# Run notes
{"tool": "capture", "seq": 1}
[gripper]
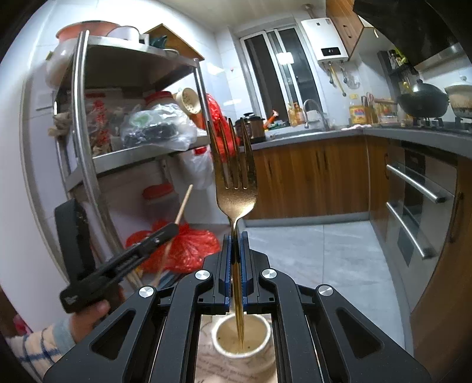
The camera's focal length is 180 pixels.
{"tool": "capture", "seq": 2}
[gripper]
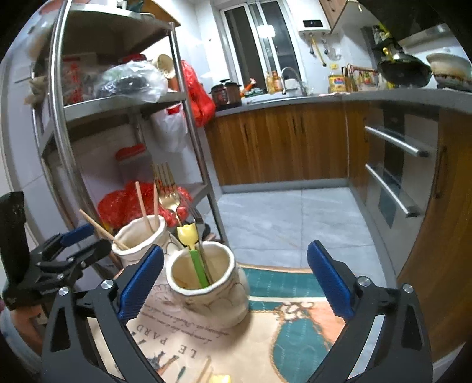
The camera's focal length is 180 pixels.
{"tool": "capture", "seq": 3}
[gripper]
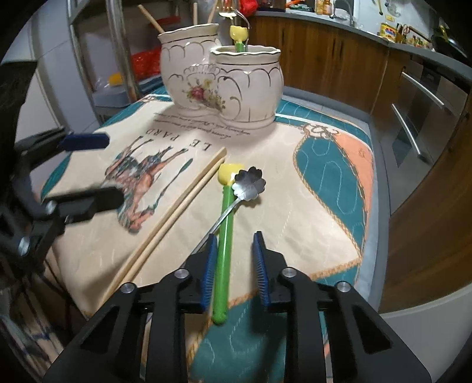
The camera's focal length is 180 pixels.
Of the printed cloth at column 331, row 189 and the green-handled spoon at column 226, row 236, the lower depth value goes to the green-handled spoon.
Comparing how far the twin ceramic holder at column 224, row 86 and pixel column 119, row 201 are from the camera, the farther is the twin ceramic holder at column 224, row 86.
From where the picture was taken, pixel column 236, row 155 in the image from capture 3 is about 0.186 m away.
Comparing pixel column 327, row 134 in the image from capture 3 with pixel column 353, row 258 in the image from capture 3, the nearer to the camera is pixel column 353, row 258 in the image from capture 3.
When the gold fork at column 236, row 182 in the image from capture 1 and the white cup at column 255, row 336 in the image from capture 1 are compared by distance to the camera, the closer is the gold fork.
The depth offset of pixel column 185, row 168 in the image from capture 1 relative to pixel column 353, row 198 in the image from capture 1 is -0.348 m.
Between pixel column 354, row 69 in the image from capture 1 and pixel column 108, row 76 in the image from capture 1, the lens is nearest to pixel column 108, row 76 in the image from capture 1.
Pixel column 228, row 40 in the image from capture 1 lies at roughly 1.548 m from the camera.
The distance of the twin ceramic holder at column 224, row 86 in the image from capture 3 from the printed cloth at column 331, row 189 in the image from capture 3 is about 0.149 m.
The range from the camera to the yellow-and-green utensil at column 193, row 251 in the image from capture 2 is 0.203 m.
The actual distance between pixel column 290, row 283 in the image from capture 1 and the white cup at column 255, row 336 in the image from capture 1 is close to 0.211 m.
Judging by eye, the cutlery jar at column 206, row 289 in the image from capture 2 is 0.152 m from the camera.
